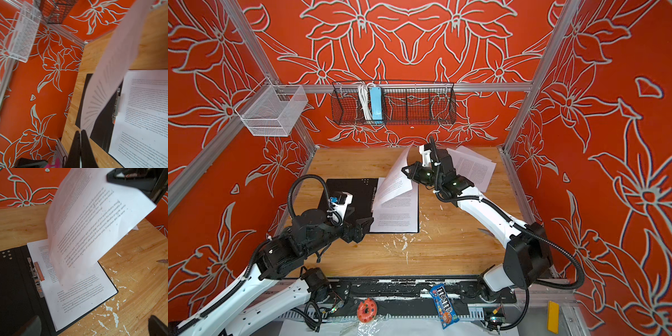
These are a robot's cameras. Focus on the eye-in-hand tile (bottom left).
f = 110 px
What side-to-side motion aligns the claw with the metal clip at (37, 276)? Report lengths in inches. A rough figure will do. Leave out the unit. Count right as positive.
Answer: -7
Question for the scene: gripper goes 4 inches ahead in its facing direction — is the metal clip at (37, 276) still beyond it? Yes or no?
Answer: yes
